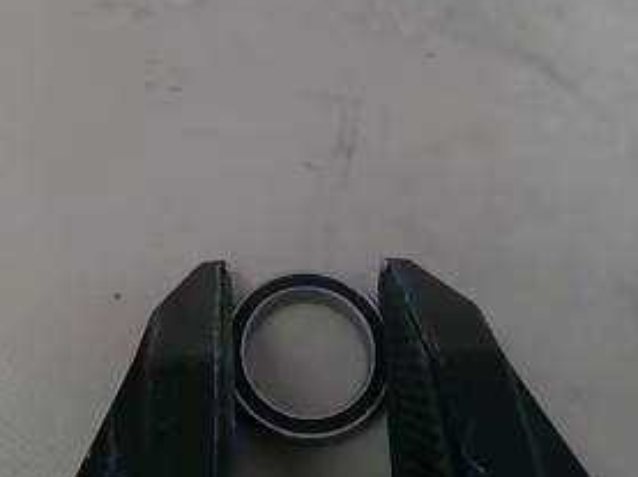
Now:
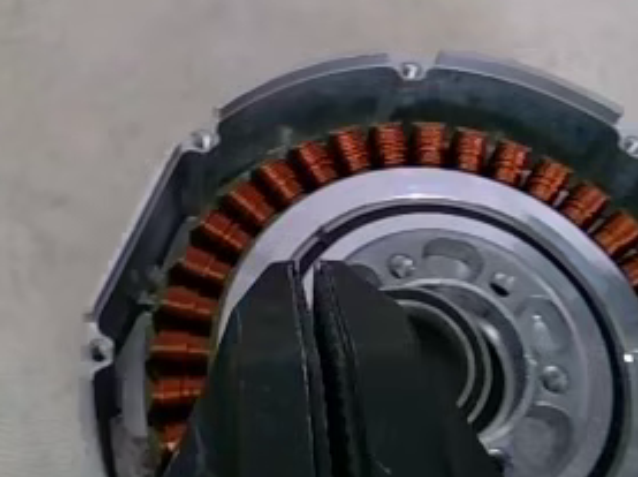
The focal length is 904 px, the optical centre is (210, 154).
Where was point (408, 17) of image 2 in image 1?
out of view
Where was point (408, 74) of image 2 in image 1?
out of view
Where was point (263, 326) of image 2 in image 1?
on the gripper
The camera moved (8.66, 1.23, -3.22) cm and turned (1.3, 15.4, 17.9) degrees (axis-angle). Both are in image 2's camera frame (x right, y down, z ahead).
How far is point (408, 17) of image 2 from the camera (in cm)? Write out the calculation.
In image 1: out of view, so can't triangulate
Depth ~ 17.1 cm
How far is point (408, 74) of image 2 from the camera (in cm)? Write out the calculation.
In image 1: out of view, so can't triangulate
Depth ~ 13.2 cm
